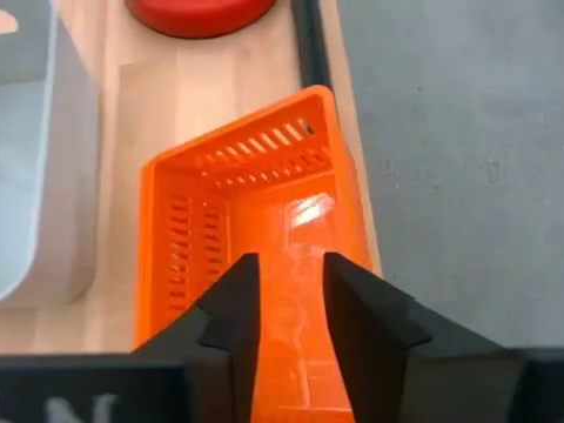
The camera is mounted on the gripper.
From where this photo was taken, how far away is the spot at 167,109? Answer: Somewhere near 27.5 centimetres.
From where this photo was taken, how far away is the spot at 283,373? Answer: Somewhere near 21.0 centimetres.
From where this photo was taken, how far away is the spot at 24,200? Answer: Somewhere near 25.5 centimetres.
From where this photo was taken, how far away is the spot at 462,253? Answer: Somewhere near 86.2 centimetres.
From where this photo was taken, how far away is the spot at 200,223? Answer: Somewhere near 22.1 centimetres.
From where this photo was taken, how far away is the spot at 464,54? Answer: Somewhere near 101.2 centimetres.
